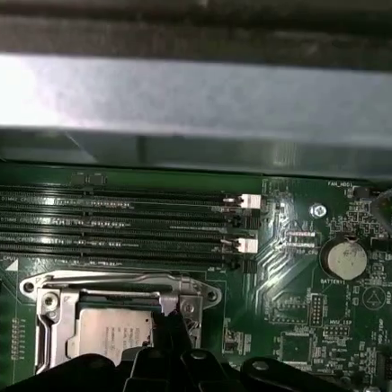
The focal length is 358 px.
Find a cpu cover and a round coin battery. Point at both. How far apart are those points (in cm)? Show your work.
Cpu cover: at (123, 295), depth ≈ 17.9 cm
Round coin battery: at (349, 258), depth ≈ 17.7 cm
Gap across the image ≈ 11.4 cm
Depth gap = 17.9 - 17.7 = 0.2 cm
Total distance = √(gap across the image² + depth gap²) = √(11.4² + 0.2²) = 11.4 cm
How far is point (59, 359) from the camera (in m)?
0.177
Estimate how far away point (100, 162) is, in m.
0.175
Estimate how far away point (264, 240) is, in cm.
18.2
